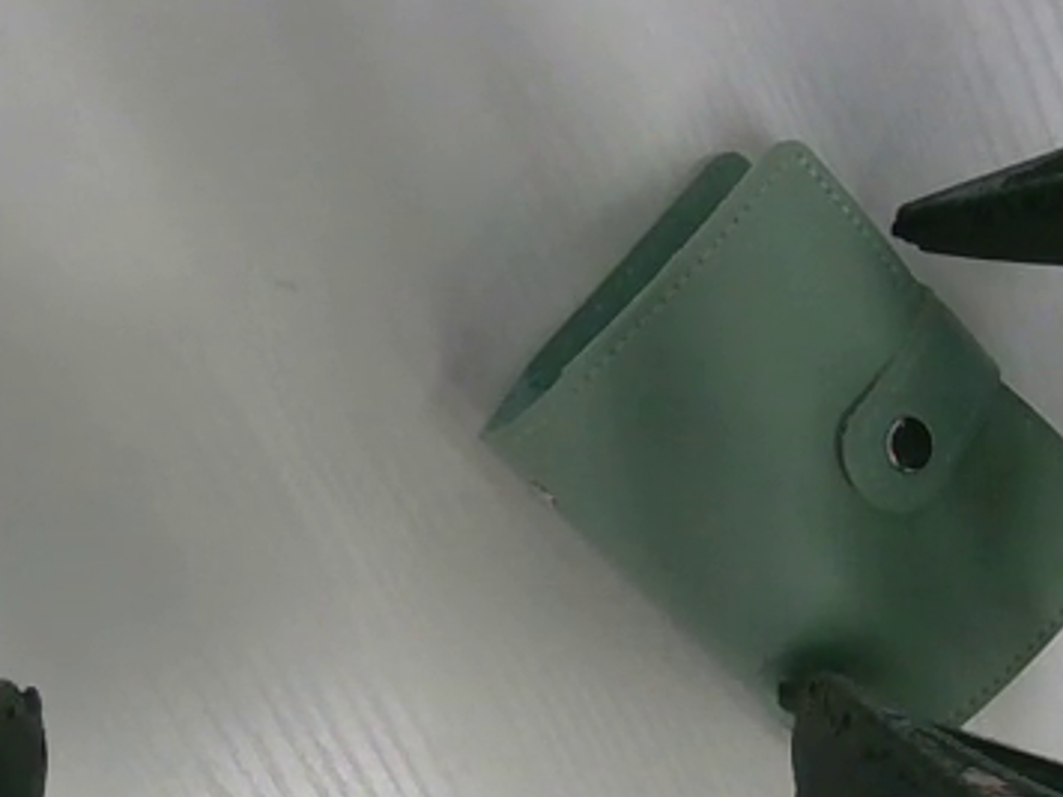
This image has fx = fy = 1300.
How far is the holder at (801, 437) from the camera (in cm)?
22.6
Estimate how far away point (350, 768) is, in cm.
25.5
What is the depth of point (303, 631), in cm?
24.8
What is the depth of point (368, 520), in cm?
24.6
